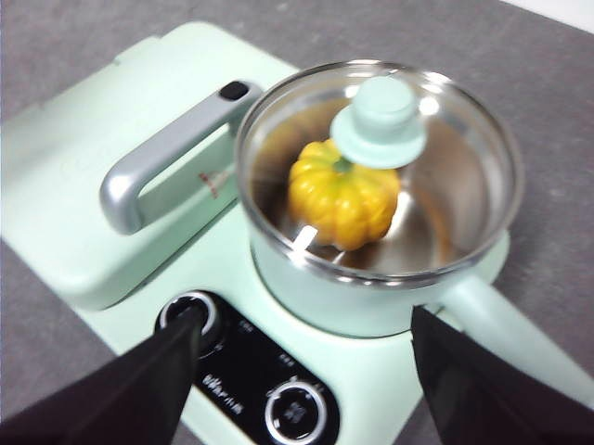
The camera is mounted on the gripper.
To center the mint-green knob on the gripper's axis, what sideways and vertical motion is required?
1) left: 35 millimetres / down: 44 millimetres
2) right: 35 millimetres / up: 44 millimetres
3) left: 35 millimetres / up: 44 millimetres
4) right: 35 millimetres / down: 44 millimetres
2
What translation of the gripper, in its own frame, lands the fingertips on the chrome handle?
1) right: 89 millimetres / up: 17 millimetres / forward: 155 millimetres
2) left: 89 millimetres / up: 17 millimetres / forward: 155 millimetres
2
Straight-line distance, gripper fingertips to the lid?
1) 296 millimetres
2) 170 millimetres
2
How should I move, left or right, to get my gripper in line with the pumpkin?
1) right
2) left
1
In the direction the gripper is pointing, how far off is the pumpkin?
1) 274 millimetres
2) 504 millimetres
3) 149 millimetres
3
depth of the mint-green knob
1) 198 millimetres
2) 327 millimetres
1
